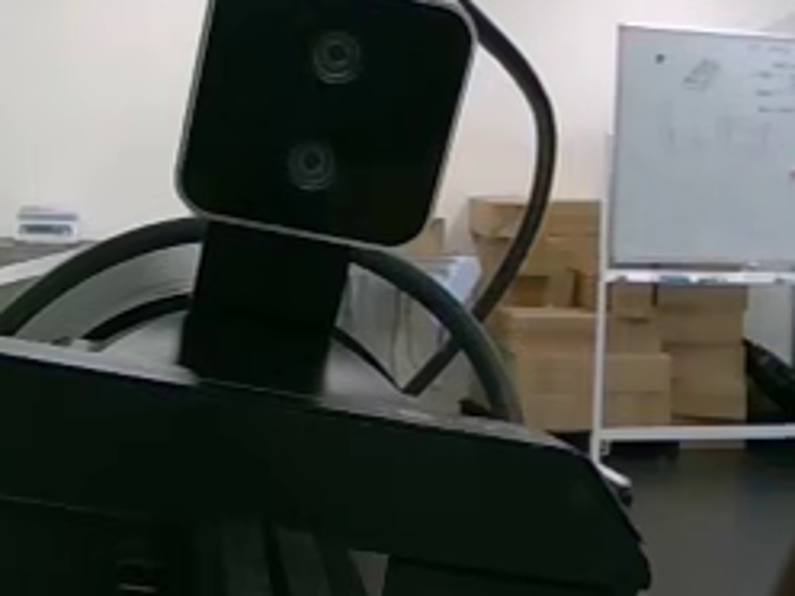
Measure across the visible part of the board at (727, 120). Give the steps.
Real size ≈ 91.4 cm
Endpoints: (727, 33), (727, 267)
Size in pixels = 267 - 33 = 234 px
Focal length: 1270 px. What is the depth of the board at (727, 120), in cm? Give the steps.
Distance from the camera = focal length × real size / size in pixels = 1270 × 91.4 / 234 = 496.1 cm
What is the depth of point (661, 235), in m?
4.849
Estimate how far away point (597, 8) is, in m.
5.862
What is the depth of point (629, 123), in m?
4.838
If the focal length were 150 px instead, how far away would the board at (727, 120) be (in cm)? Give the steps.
Distance from the camera = focal length × real size / size in pixels = 150 × 91.4 / 234 = 58.6 cm
